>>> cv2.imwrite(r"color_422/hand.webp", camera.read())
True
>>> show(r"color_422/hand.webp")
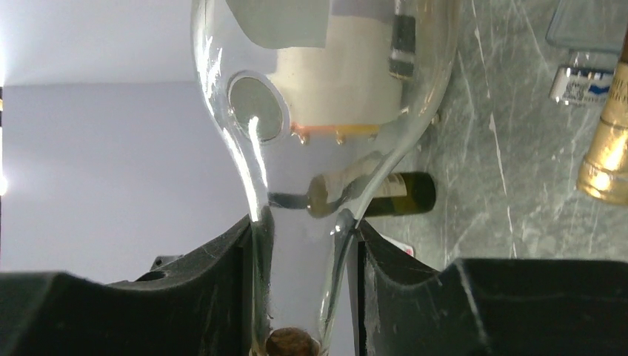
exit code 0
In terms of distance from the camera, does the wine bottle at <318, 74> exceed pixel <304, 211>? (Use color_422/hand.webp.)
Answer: Nope.
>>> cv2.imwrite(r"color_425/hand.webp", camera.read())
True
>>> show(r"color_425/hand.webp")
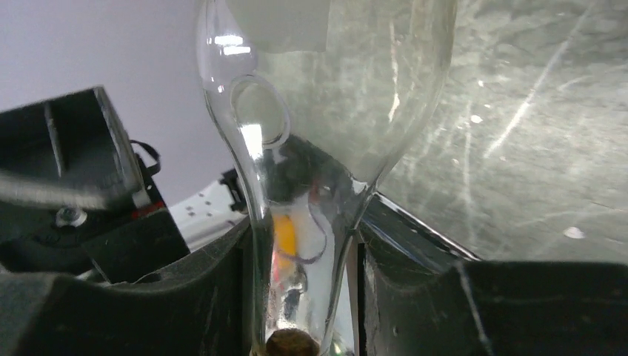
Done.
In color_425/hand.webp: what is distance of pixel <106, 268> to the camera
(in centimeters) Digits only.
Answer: 19.5
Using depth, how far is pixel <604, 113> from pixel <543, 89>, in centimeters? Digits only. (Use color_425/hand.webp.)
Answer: 3.7
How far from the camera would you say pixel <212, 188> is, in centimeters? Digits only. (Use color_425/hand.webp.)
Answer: 52.5
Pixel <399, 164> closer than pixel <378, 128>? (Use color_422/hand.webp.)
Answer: Nope.
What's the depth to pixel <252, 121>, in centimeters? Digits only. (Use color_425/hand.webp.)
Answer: 9.4
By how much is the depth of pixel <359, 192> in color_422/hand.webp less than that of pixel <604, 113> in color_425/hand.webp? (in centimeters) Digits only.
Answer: 7.7
